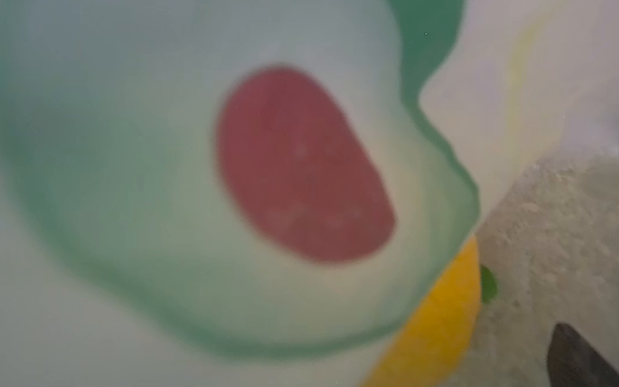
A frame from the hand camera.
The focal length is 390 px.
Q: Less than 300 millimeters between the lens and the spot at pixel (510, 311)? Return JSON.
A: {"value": true}
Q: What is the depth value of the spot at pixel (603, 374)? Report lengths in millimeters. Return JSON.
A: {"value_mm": 76}
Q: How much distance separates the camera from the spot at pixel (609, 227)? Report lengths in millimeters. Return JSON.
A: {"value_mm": 108}
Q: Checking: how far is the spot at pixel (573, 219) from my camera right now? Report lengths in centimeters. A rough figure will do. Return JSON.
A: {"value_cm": 12}
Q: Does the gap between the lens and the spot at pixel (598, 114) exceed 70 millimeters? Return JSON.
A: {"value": true}
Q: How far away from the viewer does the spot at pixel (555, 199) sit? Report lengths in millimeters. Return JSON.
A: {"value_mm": 122}
